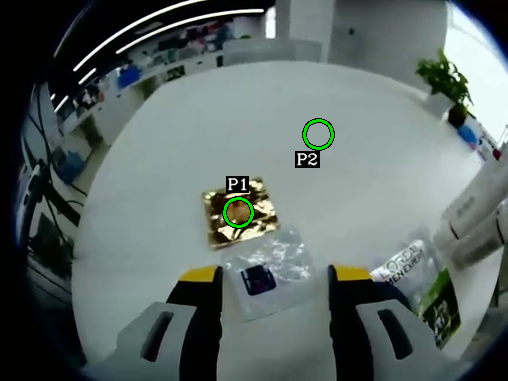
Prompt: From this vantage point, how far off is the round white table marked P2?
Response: 0.229 m

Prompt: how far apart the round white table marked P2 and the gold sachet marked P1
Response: 0.163 m

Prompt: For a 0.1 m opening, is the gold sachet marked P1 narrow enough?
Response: Yes

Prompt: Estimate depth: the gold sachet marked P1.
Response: 0.154 m

